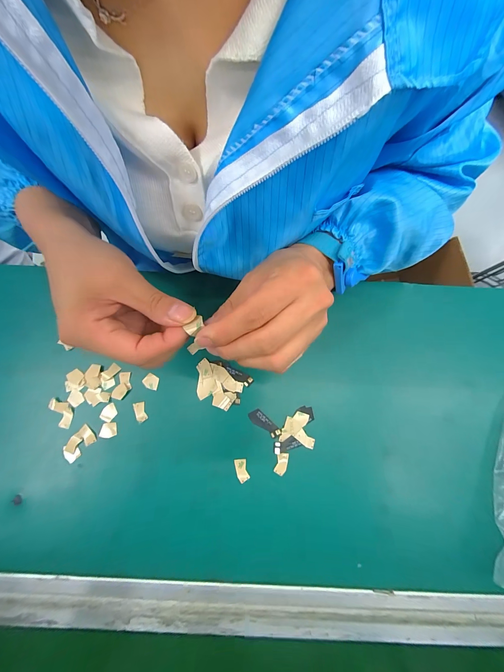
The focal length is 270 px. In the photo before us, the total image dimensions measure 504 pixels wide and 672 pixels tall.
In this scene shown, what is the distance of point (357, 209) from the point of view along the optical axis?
217 mm

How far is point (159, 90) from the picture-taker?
0.156 m

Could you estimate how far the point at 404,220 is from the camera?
0.221 meters

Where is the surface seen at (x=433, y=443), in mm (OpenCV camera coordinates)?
(190, 111, 287)

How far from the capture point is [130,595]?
0.253m

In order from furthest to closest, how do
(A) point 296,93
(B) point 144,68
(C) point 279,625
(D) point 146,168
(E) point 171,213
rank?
(C) point 279,625 → (E) point 171,213 → (D) point 146,168 → (B) point 144,68 → (A) point 296,93

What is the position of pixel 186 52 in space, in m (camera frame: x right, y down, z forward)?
(-0.035, -0.152, 0.139)

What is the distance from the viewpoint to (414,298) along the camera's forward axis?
31.7cm

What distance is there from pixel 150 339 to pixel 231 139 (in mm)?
126

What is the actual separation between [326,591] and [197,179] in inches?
14.05

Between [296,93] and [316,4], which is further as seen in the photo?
[296,93]

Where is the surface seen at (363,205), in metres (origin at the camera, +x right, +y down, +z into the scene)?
(0.090, -0.107, 0.214)

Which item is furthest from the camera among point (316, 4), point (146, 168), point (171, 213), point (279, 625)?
point (279, 625)

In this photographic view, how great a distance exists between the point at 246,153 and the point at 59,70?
90 millimetres

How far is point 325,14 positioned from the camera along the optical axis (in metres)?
0.104

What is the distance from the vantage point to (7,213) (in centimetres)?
23.9

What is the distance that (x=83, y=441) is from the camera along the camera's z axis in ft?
0.912

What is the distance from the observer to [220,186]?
154 mm

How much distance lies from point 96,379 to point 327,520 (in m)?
0.269

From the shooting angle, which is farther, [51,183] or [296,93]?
[51,183]

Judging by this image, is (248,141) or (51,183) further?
(51,183)

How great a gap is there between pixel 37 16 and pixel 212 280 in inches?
8.94

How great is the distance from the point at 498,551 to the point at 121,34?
0.459 meters
